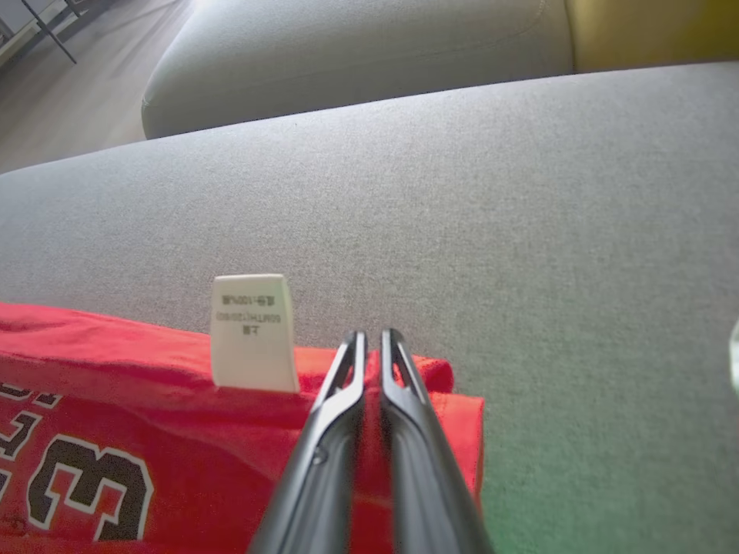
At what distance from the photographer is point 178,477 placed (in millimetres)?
151

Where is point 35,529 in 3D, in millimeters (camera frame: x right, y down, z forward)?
(-153, 115, 157)

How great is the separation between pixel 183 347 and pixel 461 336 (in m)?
0.11

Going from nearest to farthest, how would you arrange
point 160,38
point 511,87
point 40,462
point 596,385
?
1. point 596,385
2. point 40,462
3. point 511,87
4. point 160,38

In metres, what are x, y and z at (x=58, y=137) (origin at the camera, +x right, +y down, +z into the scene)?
(-1.170, -0.526, 1.433)

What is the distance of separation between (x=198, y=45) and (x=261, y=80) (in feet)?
0.42

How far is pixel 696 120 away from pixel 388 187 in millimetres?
174

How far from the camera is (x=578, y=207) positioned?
19.1 centimetres

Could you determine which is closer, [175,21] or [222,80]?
[222,80]

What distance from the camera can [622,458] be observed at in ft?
0.41

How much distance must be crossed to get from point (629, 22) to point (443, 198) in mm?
298

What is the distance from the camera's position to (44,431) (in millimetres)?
184

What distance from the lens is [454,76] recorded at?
43.0cm

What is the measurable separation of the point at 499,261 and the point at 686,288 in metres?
0.07

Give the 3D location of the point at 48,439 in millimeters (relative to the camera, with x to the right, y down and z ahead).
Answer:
(-162, 82, 180)

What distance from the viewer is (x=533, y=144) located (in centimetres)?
22.7

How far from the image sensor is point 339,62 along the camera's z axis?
0.45 metres

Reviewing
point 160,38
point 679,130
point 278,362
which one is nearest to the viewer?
point 278,362

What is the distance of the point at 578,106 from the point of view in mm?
242

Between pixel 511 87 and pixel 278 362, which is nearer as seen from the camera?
pixel 278 362

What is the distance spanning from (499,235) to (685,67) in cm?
19.1

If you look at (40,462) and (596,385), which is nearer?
(596,385)

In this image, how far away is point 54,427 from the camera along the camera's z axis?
0.601 feet
